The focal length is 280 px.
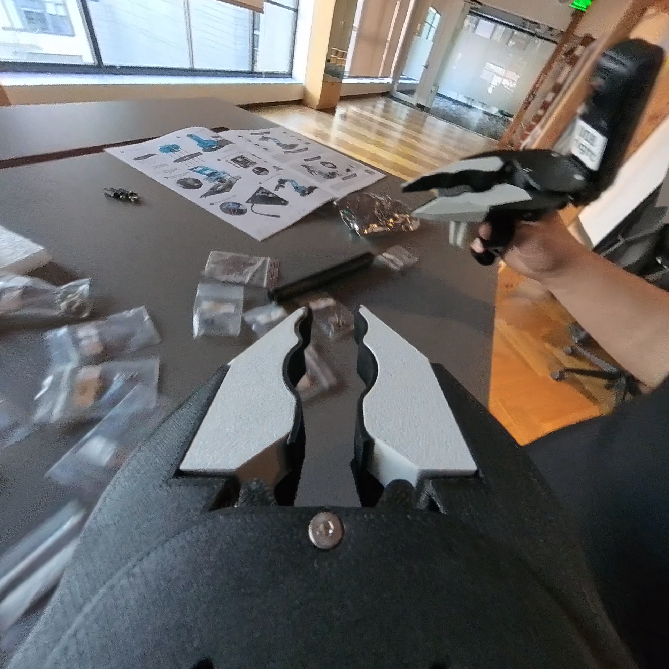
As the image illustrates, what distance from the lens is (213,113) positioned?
61.5cm

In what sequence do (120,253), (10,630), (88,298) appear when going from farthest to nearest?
(120,253) > (88,298) > (10,630)

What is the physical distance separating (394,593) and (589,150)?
1.179 ft

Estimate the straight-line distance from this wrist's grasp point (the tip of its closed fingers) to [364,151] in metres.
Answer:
5.091

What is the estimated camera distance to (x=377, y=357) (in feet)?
0.320

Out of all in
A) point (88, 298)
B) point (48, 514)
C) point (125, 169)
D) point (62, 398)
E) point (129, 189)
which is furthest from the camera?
point (125, 169)

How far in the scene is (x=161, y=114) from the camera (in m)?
0.536

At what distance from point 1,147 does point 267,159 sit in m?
0.336

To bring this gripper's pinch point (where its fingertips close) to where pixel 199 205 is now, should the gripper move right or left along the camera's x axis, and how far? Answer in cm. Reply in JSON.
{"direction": "left", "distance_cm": 17.5}

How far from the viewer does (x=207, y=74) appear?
3.802 m

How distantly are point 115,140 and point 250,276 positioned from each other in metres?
0.360

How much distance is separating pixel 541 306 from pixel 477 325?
2.758 metres

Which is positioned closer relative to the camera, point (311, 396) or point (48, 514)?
point (48, 514)

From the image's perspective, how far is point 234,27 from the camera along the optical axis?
382.3 centimetres

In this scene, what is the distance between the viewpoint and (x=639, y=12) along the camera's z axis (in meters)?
2.659

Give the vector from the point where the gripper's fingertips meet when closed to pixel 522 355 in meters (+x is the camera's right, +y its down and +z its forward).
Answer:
(1.318, 0.160, 1.817)

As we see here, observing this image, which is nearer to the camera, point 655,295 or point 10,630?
point 10,630

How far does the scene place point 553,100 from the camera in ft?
15.102

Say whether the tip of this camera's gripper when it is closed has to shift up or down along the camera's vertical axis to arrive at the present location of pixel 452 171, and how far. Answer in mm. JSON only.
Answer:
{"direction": "up", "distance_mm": 147}

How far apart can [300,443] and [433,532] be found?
40mm

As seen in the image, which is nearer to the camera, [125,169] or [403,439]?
[403,439]

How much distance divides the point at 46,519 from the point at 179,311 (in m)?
0.156

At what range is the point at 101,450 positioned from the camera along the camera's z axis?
16.6 cm

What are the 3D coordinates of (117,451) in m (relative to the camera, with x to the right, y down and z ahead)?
(-0.129, 0.070, 0.167)

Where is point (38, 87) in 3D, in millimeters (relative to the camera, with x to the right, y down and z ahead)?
(-2374, -1978, 2252)

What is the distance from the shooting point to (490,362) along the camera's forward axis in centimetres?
30.3

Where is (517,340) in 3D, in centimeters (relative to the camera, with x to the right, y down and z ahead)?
(134.7, 4.5, 206.9)
